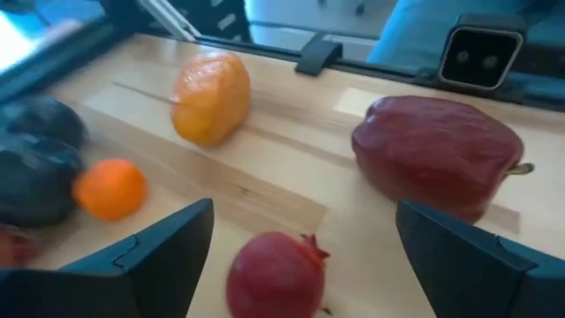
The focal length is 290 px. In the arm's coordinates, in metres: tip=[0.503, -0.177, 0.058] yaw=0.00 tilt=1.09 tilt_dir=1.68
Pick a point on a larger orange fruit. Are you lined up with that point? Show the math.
Larger orange fruit: pixel (213, 87)
Going straight down, the gripper lands at: (327, 274)
Offset right in the image ~ -0.065 m
Offset up in the image ~ 0.119 m
Image right, in the arm's axes = (cos(yaw), sin(yaw)) = (cos(0.00), sin(0.00)) = (1.000, 0.000)
Image up, in the arm's axes = (-sin(yaw), cos(yaw)) = (0.000, 1.000)
Move = offset right * image right + offset up * image up = -0.065 * (1.000, 0.000) + 0.119 * (0.000, 1.000) = (-0.065, 0.119) m
Goal = tip + move = (0.503, -0.177) + (-0.065, 0.119) = (0.438, -0.058) m
Distance to move = sqrt((-0.065)**2 + 0.119**2) = 0.136 m
Lined up (within 0.02 m)? 0.136 >= 0.02, so no
